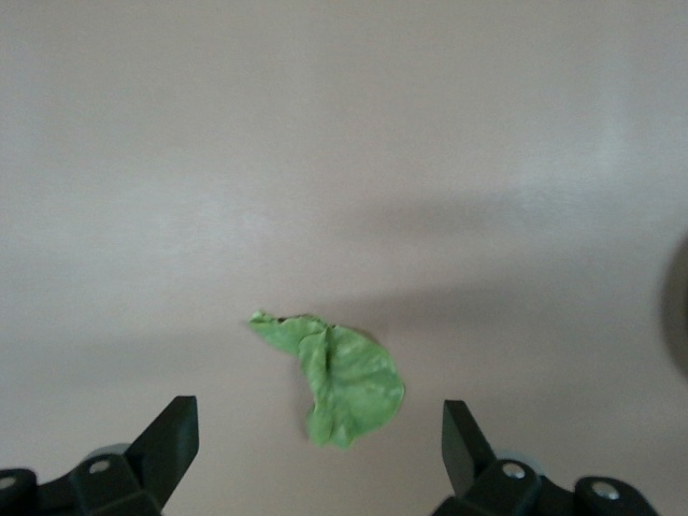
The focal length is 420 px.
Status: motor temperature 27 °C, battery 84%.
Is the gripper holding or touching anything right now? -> No, the gripper's jaws are open and not touching anything.
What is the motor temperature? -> 27 °C
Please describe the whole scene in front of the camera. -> A crumpled green leaf that looks like a piece of lettuce lies on a plain, light grey, slightly shiny surface. Two black gripper jaws with metal screws reach in from the bottom corners, on either side of the leaf. Part of a dark, rounded shape shows at the right edge.
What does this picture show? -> It shows a piece of green leaf, probably lettuce, on a smooth pale surface, with the black jaws of an open gripper at the bottom.
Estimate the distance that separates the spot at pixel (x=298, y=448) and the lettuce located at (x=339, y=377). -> Looks like 7.9 centimeters.
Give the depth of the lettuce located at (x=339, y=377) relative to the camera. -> Roughly 35.6 centimeters.
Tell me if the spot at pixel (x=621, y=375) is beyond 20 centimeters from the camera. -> yes
